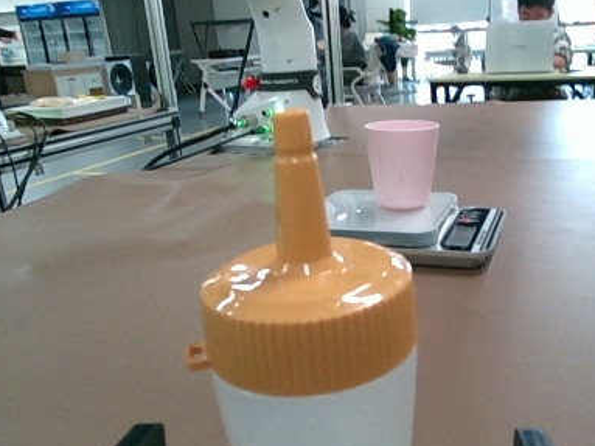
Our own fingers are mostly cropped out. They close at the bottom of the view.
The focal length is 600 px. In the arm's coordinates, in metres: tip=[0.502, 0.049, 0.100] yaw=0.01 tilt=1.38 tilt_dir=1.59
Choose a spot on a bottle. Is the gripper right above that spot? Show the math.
Bottle: pixel (306, 350)
Going straight down, the gripper lands at: (344, 440)
Gap right in the image ≈ -0.003 m
Gap up in the image ≈ -0.027 m (measured in the arm's xy plane; from this camera angle, the point appears above the landing spot)
Image right, in the arm's axes = (cos(yaw), sin(yaw)) = (cos(0.01), sin(0.01)) = (1.000, 0.010)
Image up, in the arm's axes = (-sin(yaw), cos(yaw)) = (-0.010, 1.000)
Move = gap right * image right + gap up * image up = -0.003 * (1.000, 0.010) + (-0.027) * (-0.010, 1.000) = (-0.003, -0.027) m
Target = tip + move = (0.502, 0.049) + (-0.003, -0.027) = (0.499, 0.022) m
Length of the move = sqrt((-0.003)^2 + (-0.027)^2) = 0.027 m
Lined up (within 0.02 m)? 0.027 >= 0.02, so no
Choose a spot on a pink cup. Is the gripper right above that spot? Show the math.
Pink cup: pixel (400, 145)
Going straight down, the gripper lands at: (344, 440)
Gap right in the image ≈ 0.029 m
Gap up in the image ≈ 0.442 m
Image right, in the arm's axes = (cos(yaw), sin(yaw)) = (cos(0.01), sin(0.01)) = (1.000, 0.010)
Image up, in the arm's axes = (-sin(yaw), cos(yaw)) = (-0.010, 1.000)
Move = gap right * image right + gap up * image up = 0.029 * (1.000, 0.010) + 0.442 * (-0.010, 1.000) = (0.025, 0.442) m
Target = tip + move = (0.502, 0.049) + (0.025, 0.442) = (0.527, 0.491) m
Length of the move = sqrt(0.025^2 + 0.442^2) = 0.443 m
Lined up (within 0.02 m)? 0.443 >= 0.02, so no
